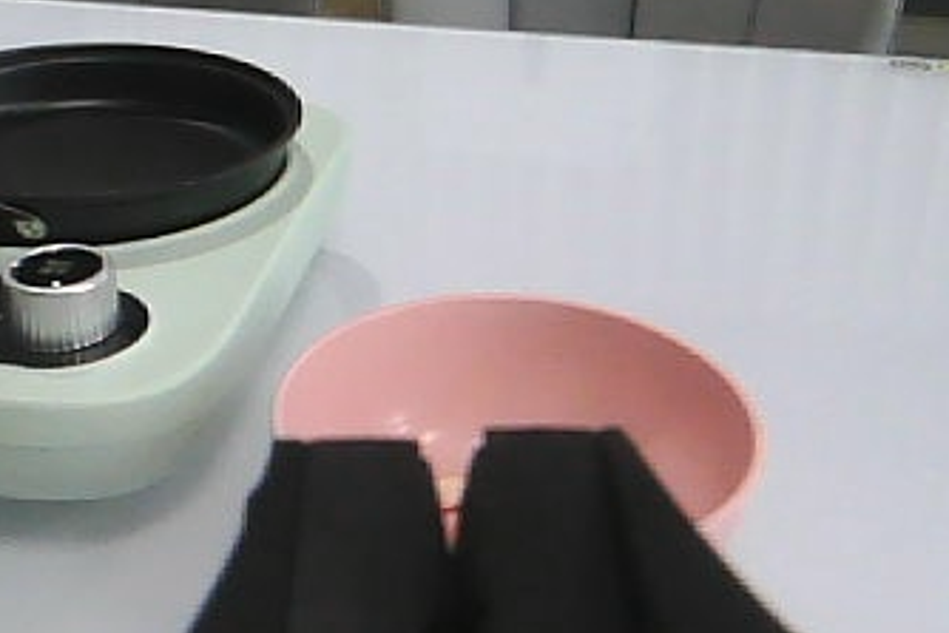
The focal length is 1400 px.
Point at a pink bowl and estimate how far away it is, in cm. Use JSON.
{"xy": [521, 401], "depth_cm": 43.3}
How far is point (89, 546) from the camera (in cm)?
41.3
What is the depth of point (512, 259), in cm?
60.5
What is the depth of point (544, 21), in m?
1.352
